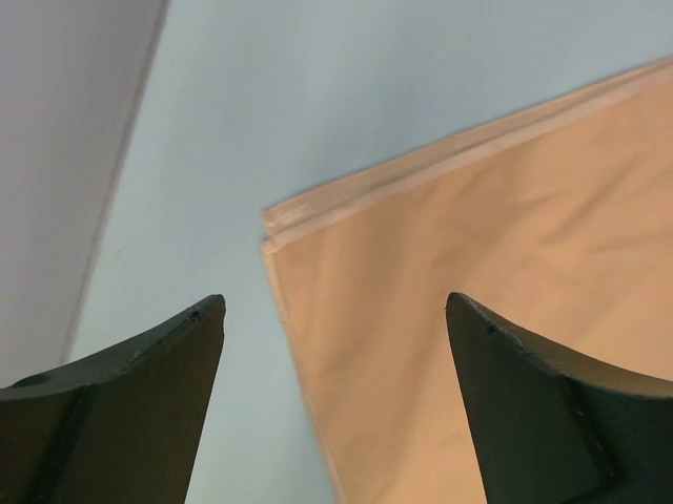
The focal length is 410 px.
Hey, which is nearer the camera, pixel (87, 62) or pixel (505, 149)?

pixel (505, 149)

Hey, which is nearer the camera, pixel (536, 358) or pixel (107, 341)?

pixel (536, 358)

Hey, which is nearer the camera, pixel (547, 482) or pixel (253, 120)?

pixel (547, 482)

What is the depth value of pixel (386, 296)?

10 in

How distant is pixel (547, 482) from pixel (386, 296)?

7 in

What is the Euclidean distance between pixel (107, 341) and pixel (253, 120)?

8 in

